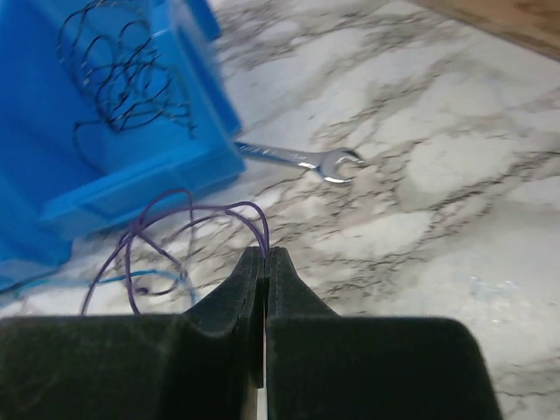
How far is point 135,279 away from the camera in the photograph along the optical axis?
0.856 feet

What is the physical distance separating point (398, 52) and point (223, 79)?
0.516 feet

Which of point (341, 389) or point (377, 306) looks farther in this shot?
point (377, 306)

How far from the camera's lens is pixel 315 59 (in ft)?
0.983

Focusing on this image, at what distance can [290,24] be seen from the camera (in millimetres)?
329

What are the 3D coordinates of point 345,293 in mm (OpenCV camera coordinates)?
(39, 50, 211)

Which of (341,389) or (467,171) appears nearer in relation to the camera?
(341,389)

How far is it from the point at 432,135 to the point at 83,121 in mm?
293

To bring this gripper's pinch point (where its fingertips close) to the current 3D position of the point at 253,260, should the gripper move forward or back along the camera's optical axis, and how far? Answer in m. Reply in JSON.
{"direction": "back", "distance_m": 0.025}

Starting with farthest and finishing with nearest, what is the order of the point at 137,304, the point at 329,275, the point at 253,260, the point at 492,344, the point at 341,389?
the point at 137,304 > the point at 329,275 > the point at 492,344 > the point at 253,260 > the point at 341,389

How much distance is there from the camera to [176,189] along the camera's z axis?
0.769 feet

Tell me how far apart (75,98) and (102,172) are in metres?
0.072

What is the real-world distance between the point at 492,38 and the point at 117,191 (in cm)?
29.1

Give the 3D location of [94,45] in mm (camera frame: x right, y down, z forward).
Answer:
(-192, -169, 346)

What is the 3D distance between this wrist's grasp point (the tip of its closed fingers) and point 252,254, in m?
0.018

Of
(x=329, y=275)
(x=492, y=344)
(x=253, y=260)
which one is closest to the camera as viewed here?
(x=253, y=260)

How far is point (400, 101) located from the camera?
0.841 ft

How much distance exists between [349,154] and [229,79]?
0.148 metres

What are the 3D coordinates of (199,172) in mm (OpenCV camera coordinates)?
(-54, -25, 223)

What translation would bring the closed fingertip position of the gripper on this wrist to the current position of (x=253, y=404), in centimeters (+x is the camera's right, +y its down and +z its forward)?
(0.0, 2.4, -7.2)

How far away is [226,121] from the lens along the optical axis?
0.266 m

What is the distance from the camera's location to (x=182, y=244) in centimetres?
26.1

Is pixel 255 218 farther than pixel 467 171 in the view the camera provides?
Yes

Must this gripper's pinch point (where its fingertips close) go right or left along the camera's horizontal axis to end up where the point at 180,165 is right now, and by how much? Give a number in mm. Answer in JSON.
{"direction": "left", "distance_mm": 57}

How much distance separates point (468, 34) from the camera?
0.263 meters

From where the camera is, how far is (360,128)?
25.7 cm

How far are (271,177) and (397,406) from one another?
0.781 ft
